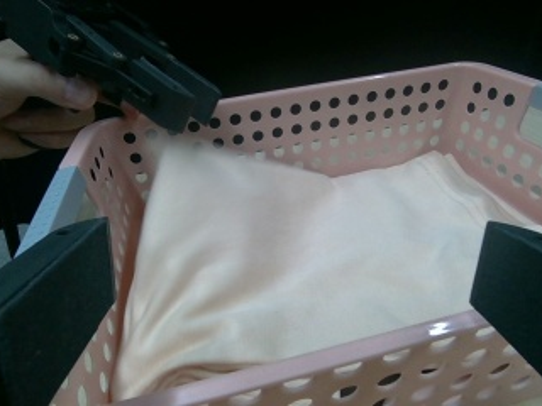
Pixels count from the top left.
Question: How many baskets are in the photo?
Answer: One

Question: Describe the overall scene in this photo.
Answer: A pale pink plastic basket with rows of holes holds a light peach cloth. At the upper left, a hand is next to a dark mechanical device at the raised corner of the cloth. Dark gripper jaws show at the left and right edges, and the background is mostly black.

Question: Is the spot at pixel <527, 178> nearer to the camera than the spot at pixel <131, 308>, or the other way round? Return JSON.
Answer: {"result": "spot at pixel <131, 308>"}

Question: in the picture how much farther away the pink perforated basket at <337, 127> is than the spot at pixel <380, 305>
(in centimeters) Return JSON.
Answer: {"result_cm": 9.1}

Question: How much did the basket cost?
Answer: The photo can't tell us that.

